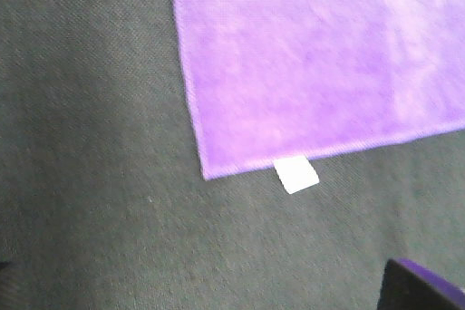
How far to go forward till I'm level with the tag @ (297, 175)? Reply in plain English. It's 159 mm.
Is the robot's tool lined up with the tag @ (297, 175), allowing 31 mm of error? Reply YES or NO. NO
